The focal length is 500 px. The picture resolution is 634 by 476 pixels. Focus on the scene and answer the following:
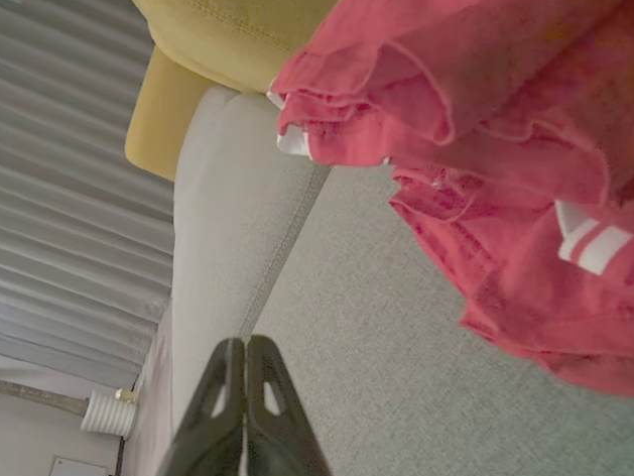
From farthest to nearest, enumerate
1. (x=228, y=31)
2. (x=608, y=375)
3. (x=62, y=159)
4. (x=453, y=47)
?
(x=62, y=159), (x=228, y=31), (x=608, y=375), (x=453, y=47)

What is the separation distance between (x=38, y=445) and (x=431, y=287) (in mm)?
3761

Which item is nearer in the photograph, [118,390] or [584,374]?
[584,374]

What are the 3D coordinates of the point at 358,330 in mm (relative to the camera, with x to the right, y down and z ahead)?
(23, 51, 276)

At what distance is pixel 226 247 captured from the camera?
763 mm

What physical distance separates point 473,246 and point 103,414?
3782 millimetres

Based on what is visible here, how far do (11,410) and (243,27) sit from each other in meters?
3.773

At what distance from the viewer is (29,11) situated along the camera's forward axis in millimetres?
3276

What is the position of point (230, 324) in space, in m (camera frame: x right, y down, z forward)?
(-0.120, 0.119, 0.676)

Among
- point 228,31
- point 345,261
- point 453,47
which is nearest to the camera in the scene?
point 453,47

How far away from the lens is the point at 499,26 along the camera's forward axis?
4.67 inches

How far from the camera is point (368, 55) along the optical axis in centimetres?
16.8

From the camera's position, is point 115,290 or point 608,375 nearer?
point 608,375

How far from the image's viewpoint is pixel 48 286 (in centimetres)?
379.7

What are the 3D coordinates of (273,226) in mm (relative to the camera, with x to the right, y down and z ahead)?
(-58, -15, 658)

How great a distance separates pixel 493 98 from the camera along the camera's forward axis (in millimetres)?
126

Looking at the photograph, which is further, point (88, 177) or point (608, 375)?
point (88, 177)

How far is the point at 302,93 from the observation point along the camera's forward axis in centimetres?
19.6

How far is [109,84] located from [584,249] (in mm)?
3857

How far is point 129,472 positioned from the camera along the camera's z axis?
2.893 m

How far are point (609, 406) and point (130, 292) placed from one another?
13.713 feet

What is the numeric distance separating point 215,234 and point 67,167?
3.225 metres

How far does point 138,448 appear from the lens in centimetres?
294.0
